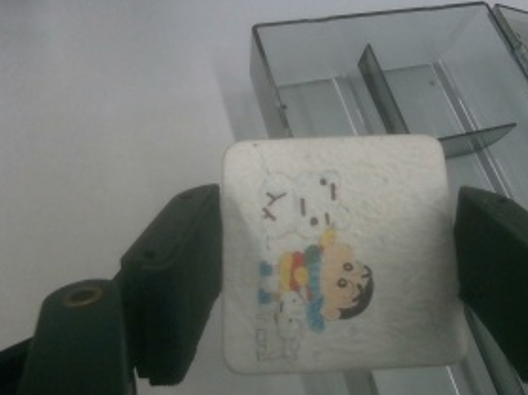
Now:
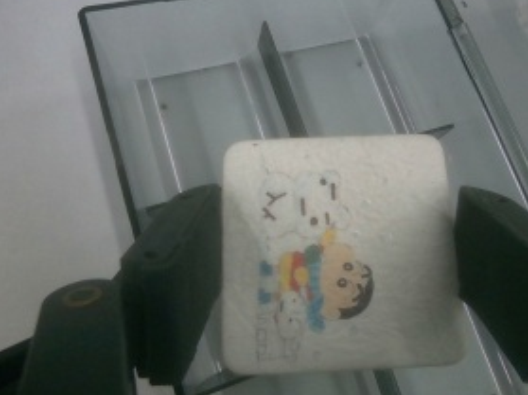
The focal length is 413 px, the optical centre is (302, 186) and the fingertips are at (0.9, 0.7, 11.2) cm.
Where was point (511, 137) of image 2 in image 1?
out of view
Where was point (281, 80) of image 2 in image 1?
[381, 88]
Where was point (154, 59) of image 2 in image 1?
[282, 70]
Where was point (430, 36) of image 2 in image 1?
[491, 61]
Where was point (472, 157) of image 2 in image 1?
out of view
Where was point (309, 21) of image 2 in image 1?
[401, 46]
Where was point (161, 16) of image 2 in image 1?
[300, 35]
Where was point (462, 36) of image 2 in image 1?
[522, 55]
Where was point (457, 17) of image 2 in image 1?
[517, 41]
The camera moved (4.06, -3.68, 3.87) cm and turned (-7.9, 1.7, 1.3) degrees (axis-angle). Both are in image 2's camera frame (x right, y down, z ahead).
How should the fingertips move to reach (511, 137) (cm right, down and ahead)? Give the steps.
Same point in image 1: out of view, so can't triangulate
Depth by eye ≈ 14.3 cm
Right of the camera = (x - centre x) × depth / focal length = (511 - 302) × 14.3 / 413 = 7.2 cm
Down from the camera = (y - centre y) × depth / focal length = (137 - 186) × 14.3 / 413 = -1.7 cm
Offset = (right, down, depth) - fingertips = (7.2, -1.7, 14.3) - (0.9, 0.7, 11.2) = (6.3, -2.4, 3.1) cm
Would the fingertips close on that exact spot? no
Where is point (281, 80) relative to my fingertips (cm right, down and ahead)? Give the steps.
Same point in image 1: (381, 88)
Lens distortion: small
Corrected for the turn = (381, 88) rotated by (7.9, -1.7, -1.3) degrees = (369, 24)
Parallax in x = 369 - 281 = 88 px
Pixels from centre = 369 - 302 = 67 px
Depth = (focal length × move right - pixels from centre × move ahead) / parallax = (413 × 4.06 - 67 × 3.87) / 88 = (1676.78 - 259.29) / 88 = 1417.49 / 88 = 16.1 cm
Right of the camera = (x - centre x) × depth / focal length = (281 - 302) × 16.1 / 413 = -0.8 cm
Down from the camera = (y - centre y) × depth / focal length = (80 - 186) × 16.1 / 413 = -4.1 cm
Offset = (right, down, depth) - fingertips = (-0.8, -4.1, 16.1) - (0.9, 0.7, 11.2) = (-1.7, -4.8, 4.9) cm
Would the fingertips close on that exact spot? no
